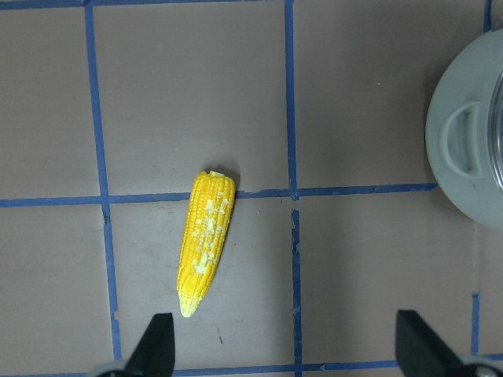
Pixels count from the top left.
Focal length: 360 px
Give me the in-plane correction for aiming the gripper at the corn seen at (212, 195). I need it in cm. It needs 6.1 cm left and 2.2 cm up.
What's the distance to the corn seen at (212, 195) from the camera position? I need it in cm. 41.5 cm or so.
